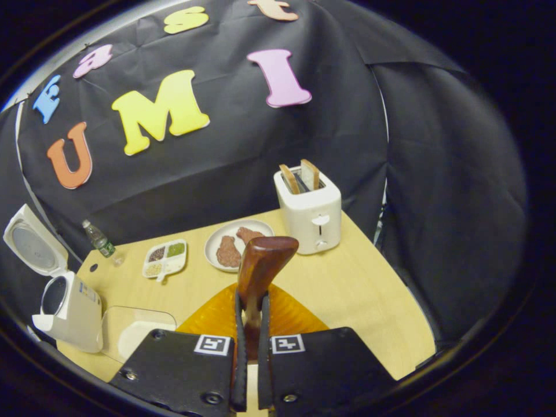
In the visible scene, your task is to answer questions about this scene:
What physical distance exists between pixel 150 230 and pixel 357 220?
0.957 meters

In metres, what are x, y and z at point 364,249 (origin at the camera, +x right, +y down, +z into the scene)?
(0.208, 0.107, 0.400)

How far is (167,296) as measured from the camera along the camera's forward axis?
35.9cm

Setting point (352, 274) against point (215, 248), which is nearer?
point (352, 274)

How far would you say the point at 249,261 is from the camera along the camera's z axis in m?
0.095

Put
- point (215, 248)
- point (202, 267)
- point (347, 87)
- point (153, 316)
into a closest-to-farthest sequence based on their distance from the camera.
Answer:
1. point (153, 316)
2. point (202, 267)
3. point (215, 248)
4. point (347, 87)

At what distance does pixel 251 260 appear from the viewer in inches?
3.71

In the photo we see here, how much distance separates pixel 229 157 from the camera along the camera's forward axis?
61.4cm

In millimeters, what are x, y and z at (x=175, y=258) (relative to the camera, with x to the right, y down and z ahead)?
(-295, 168, 471)

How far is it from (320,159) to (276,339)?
0.705 metres

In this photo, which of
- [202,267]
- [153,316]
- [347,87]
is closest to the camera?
[153,316]

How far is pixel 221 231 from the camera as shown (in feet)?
1.799

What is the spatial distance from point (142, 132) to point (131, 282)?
587 mm

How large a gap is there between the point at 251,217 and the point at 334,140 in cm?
45.9

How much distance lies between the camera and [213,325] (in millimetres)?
77

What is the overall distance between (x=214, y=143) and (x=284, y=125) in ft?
0.845

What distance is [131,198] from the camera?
56.6cm

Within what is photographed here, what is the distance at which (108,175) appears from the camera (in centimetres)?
49.3

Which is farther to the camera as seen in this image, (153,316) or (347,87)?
(347,87)

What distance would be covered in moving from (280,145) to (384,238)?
780 mm

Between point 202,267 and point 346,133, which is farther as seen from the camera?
point 346,133

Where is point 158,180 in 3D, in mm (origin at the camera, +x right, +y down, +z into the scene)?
(-433, -121, 578)

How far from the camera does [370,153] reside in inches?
28.08
